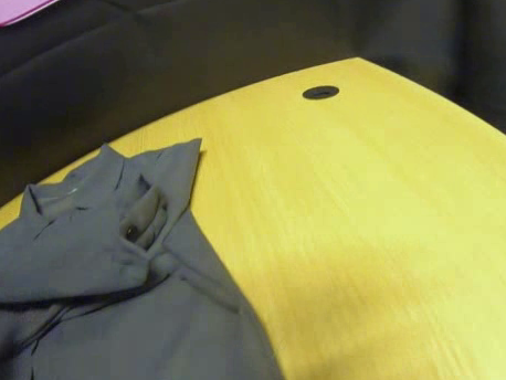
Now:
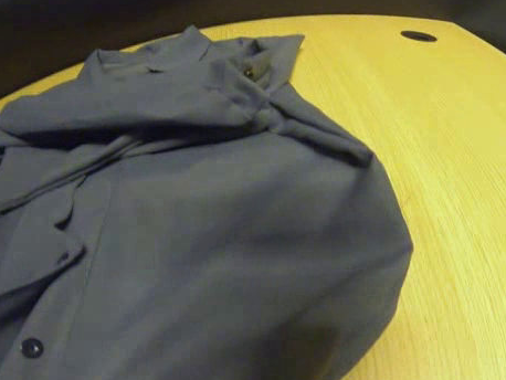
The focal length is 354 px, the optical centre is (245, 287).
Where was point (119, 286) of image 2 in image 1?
out of view
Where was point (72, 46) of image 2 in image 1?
[11, 173]
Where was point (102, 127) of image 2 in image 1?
[32, 300]
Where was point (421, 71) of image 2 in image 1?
[323, 142]
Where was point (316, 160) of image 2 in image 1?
[210, 310]
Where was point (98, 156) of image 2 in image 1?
[42, 322]
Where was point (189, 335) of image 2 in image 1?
out of view
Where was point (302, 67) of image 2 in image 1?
[203, 181]
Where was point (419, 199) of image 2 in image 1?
[314, 328]
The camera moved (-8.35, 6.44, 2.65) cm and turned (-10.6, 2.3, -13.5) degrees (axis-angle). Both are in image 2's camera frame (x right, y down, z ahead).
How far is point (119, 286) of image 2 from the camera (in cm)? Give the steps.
In image 1: out of view, so can't triangulate
Depth ≈ 20.5 cm
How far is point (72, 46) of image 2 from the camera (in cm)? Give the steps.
In image 1: (11, 173)
Lens distortion: too large to triangulate
Depth ≈ 43.5 cm
